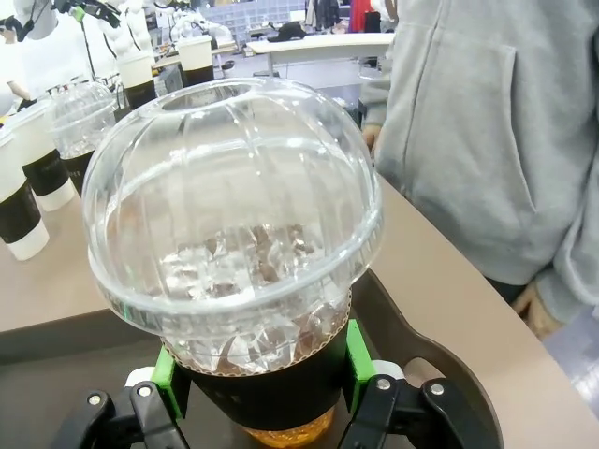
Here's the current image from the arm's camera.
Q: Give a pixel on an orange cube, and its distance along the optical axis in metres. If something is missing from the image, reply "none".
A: none
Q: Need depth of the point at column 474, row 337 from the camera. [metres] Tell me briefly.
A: I'd estimate 0.218 m.
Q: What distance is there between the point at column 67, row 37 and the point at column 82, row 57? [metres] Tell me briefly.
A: I'd say 0.217 m.
